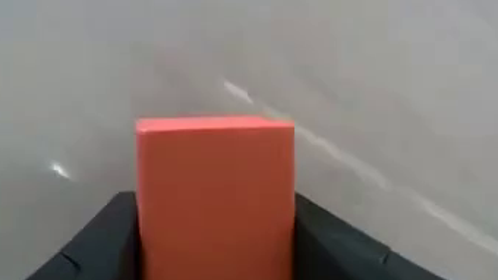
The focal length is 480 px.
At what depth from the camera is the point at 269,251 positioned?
8.7 cm

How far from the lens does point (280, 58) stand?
0.138 metres

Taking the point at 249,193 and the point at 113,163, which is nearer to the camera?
the point at 249,193

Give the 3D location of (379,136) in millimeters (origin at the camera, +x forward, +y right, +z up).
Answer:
(143, 37, 1)

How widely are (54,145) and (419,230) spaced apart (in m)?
0.108

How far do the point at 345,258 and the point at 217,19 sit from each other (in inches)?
3.21

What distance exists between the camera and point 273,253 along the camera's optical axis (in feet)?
0.285

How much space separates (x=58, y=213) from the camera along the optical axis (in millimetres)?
128

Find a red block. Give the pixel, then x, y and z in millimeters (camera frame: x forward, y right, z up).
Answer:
(216,242), at (84, -6, -18)

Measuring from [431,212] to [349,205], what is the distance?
0.079 feet

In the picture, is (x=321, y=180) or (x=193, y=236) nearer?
(x=193, y=236)

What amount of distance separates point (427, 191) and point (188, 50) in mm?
80

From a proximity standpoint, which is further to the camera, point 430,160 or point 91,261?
point 430,160

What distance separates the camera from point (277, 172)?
0.086 m

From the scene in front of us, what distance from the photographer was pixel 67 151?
0.128 m

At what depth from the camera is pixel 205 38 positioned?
0.134m

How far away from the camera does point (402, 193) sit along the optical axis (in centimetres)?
14.5

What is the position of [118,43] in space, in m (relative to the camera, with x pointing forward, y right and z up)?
(0.130, -0.037, 0.027)
